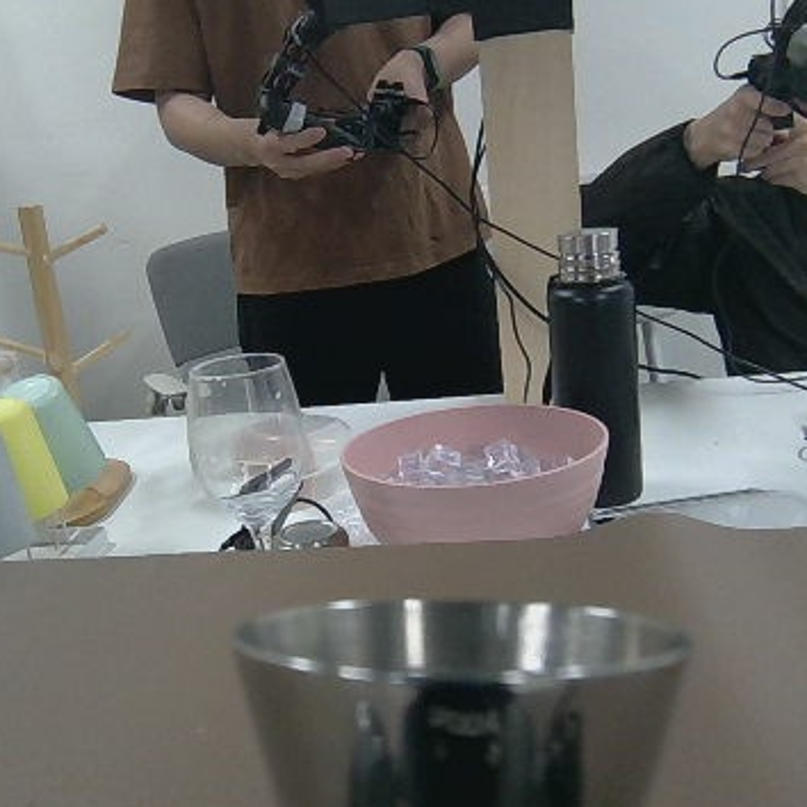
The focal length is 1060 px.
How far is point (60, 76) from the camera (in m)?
2.46
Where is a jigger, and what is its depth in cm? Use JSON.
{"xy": [461, 748], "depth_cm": 14.9}
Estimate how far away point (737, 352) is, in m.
1.48
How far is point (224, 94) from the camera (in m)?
1.54
